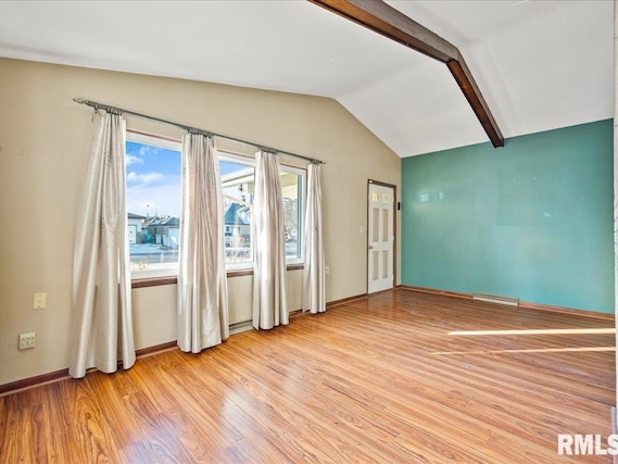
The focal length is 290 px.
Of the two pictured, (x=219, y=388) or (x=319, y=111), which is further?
(x=319, y=111)

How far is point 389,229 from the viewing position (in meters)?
5.67

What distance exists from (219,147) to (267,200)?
0.78 metres

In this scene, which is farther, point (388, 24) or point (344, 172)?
point (344, 172)

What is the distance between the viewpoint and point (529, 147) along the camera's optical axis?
15.1 feet

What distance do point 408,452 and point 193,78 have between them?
3366mm

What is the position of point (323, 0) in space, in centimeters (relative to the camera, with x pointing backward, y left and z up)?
(-193, -9, 152)

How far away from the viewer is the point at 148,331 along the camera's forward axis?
8.62 ft

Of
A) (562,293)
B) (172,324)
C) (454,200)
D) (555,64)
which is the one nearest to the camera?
(172,324)

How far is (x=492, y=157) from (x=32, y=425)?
241 inches

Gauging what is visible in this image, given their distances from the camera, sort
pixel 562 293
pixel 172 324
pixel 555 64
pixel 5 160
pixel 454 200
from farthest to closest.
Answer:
pixel 454 200 → pixel 562 293 → pixel 555 64 → pixel 172 324 → pixel 5 160

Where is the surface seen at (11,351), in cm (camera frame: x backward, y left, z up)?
(-199, 210, -84)

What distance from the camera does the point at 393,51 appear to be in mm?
2984

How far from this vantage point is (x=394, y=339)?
315 centimetres

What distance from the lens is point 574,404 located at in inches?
78.7

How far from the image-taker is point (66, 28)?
1777 millimetres

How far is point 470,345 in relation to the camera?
3026 mm

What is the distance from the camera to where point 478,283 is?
503cm

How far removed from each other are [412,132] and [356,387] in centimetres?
429

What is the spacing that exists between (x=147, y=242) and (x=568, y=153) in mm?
5564

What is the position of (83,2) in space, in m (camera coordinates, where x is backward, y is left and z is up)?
(-1.60, 1.27, 1.28)

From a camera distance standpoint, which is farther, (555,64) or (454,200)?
(454,200)

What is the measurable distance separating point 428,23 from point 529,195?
329cm
